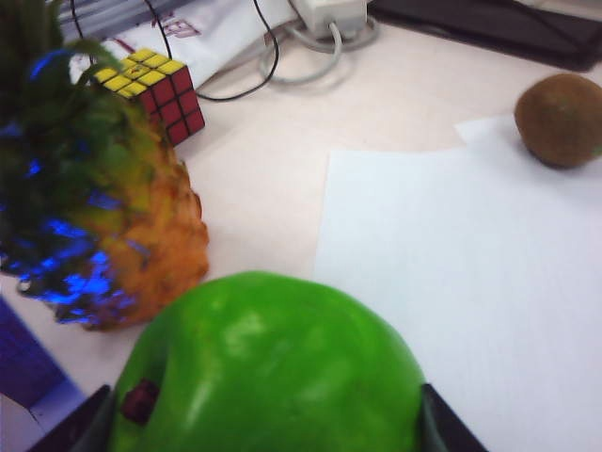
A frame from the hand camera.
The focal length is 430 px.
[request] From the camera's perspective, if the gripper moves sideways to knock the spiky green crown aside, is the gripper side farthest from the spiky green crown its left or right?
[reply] right
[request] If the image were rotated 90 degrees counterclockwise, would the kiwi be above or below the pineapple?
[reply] above
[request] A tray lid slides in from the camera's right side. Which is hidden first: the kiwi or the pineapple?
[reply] the kiwi
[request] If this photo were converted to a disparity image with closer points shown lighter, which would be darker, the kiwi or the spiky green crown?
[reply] the kiwi
